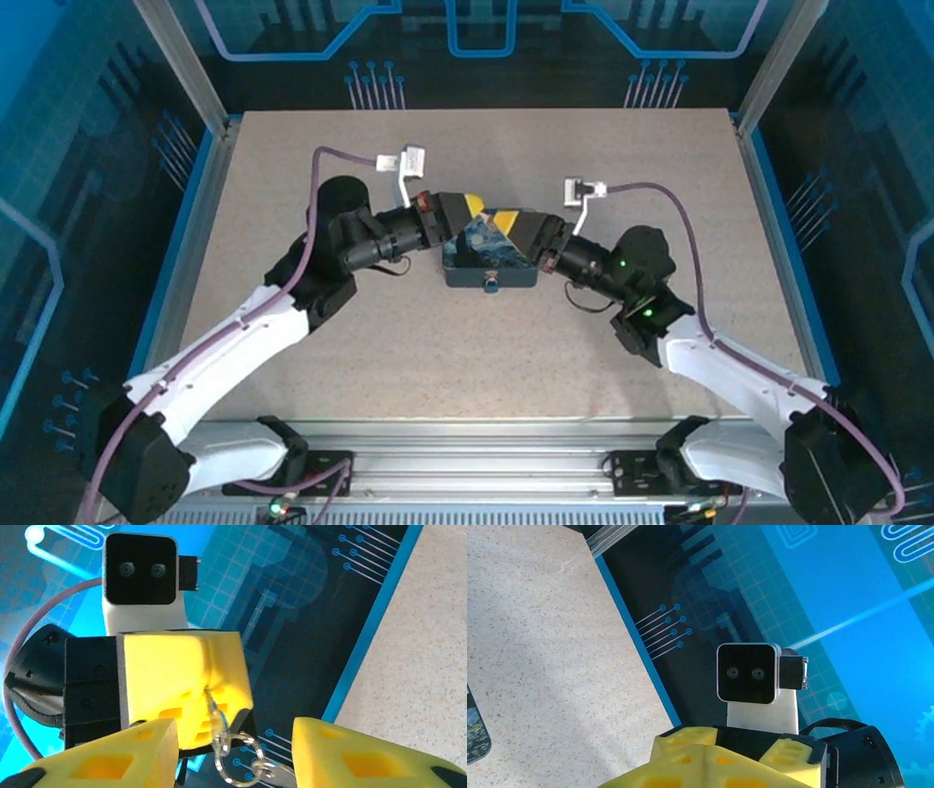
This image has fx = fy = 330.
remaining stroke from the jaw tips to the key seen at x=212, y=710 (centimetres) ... 2.9
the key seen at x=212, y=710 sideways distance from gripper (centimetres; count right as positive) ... -0.8
